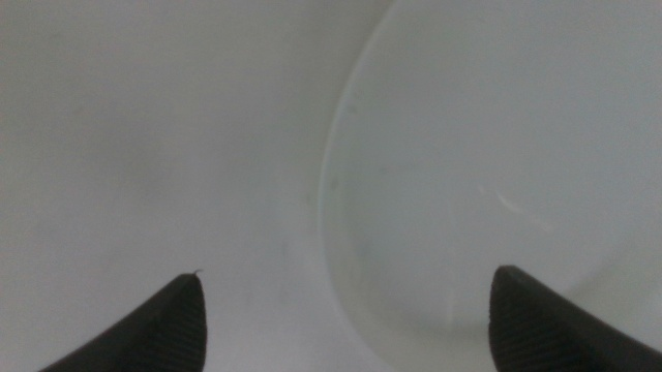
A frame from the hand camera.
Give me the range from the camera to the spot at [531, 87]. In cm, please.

~16.1 centimetres

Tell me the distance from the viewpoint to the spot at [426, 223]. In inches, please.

~6.5 inches

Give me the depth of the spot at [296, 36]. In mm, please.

~132 millimetres

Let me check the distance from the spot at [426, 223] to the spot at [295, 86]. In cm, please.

~6.8 centimetres

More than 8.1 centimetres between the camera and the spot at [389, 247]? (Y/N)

Y

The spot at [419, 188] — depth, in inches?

~6.3 inches

